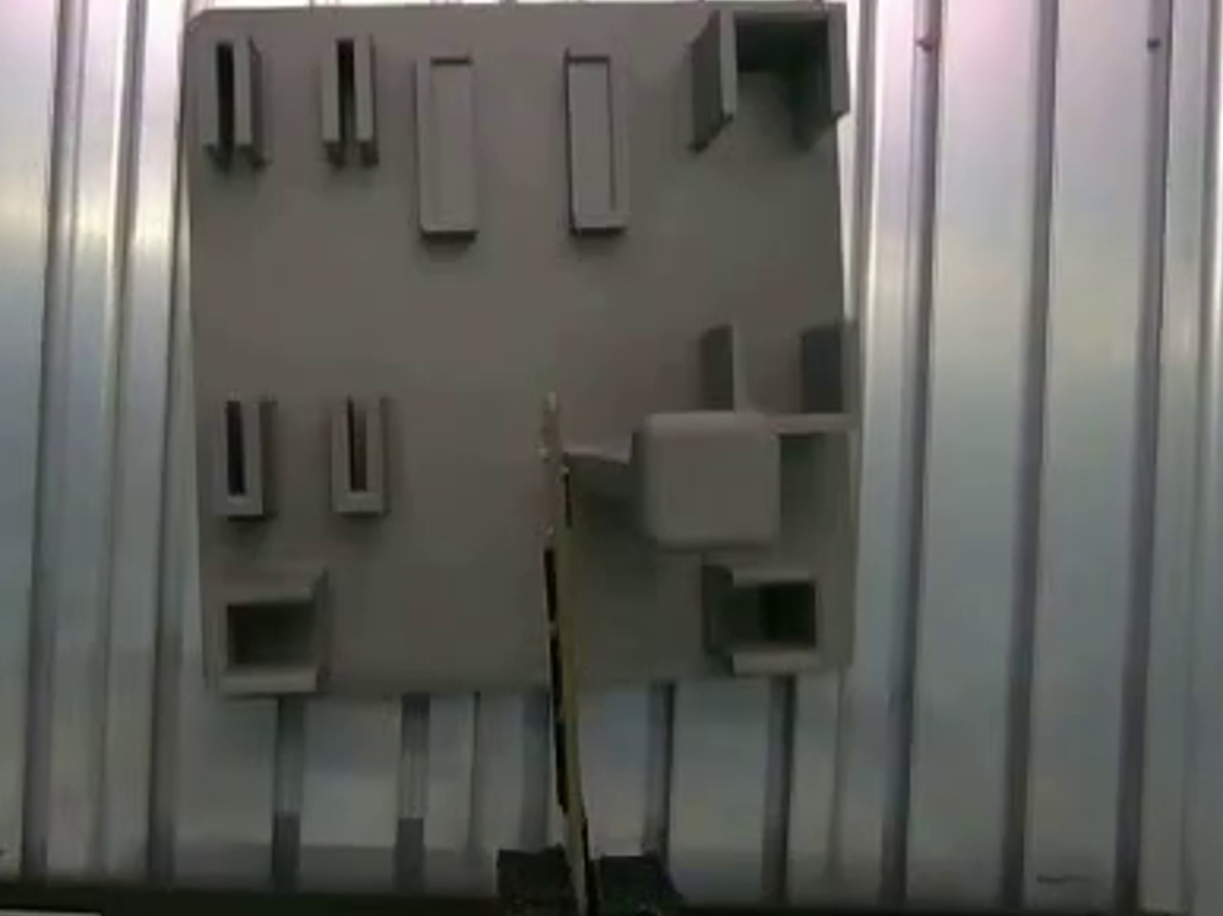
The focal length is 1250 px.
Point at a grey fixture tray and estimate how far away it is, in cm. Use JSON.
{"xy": [466, 216], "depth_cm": 38.6}
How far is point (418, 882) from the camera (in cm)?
39.8
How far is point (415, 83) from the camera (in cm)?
39.2
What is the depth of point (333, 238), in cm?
39.3
